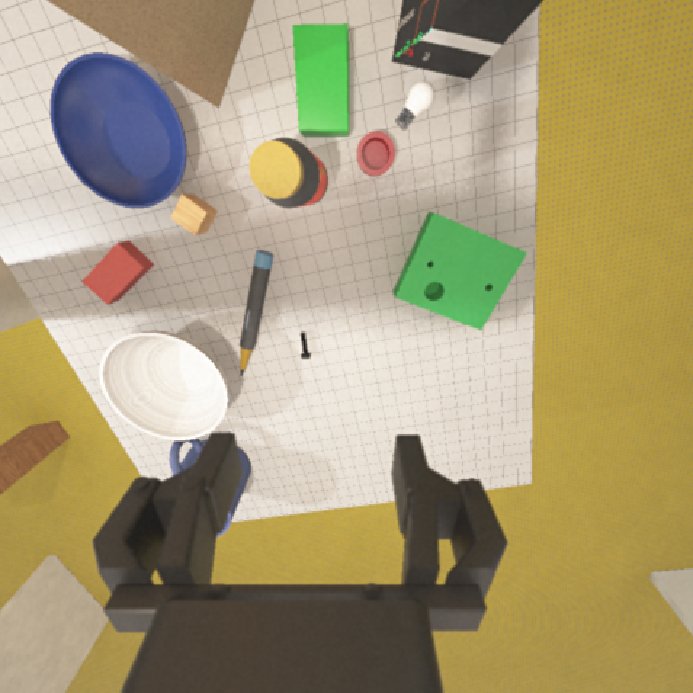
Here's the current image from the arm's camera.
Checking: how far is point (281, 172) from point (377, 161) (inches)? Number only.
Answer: 4.9
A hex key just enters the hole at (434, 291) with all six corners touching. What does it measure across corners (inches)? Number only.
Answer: 0.7
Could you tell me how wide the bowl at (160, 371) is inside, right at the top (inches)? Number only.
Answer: 4.8
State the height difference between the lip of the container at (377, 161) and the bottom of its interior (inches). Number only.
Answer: 0.7
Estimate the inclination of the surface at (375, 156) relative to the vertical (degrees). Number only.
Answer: 90
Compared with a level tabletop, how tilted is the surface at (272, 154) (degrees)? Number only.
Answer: 0
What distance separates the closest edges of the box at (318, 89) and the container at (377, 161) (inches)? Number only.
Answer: 0.4
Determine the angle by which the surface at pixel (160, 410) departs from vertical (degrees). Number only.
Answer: 37
